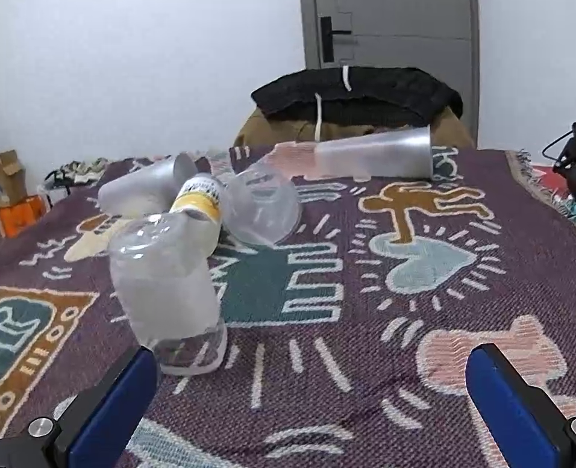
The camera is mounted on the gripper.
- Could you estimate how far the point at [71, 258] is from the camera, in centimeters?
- 43.1cm
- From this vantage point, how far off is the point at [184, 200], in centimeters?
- 39.1cm
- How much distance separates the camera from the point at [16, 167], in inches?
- 82.6in
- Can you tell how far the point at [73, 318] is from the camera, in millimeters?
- 316mm
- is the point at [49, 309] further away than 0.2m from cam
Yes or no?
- Yes
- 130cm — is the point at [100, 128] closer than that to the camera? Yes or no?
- No
